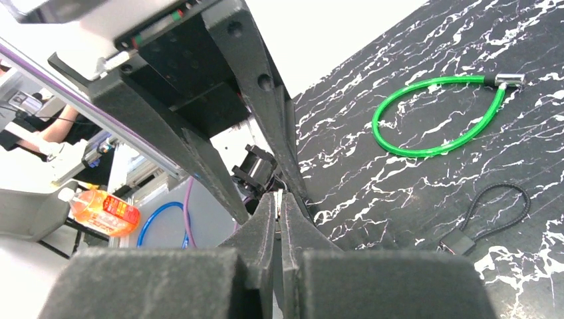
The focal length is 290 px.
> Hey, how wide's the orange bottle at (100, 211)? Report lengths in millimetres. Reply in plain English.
The estimated width of the orange bottle at (100, 211) is 100mm.
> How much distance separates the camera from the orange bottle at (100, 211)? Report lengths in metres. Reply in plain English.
The camera sees the orange bottle at (100, 211) at a depth of 0.741m.
